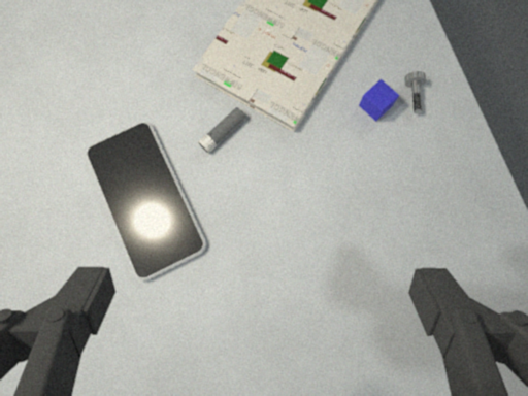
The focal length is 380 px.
Query: What distance along the pointing axis separates the jaws from the phone, in millimetres?
Result: 195 millimetres
Query: Would you say the phone is left or right of the gripper?
Result: left
Query: Would the hand remain short of the bolt following a 500 millimetres forward move along its axis? (Y/N)
Result: N
Query: Are the gripper and the cube aligned to within 50 millimetres? (Y/N)
Result: N
Query: How far do the arm's fingertips sit from the battery, in millimetres?
Result: 243 millimetres
